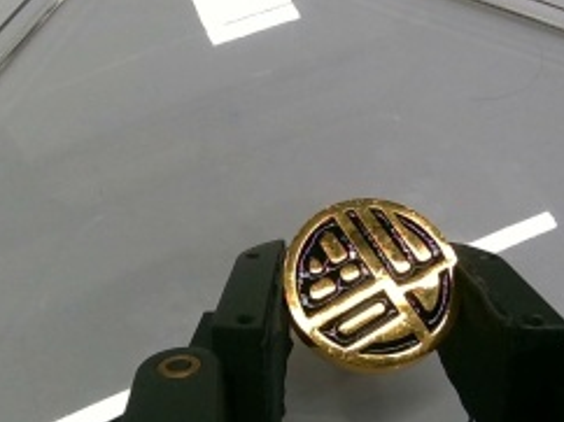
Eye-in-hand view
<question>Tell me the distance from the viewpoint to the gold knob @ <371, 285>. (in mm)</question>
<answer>about 88 mm</answer>
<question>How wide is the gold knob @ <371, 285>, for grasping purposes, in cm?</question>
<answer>about 2.9 cm</answer>
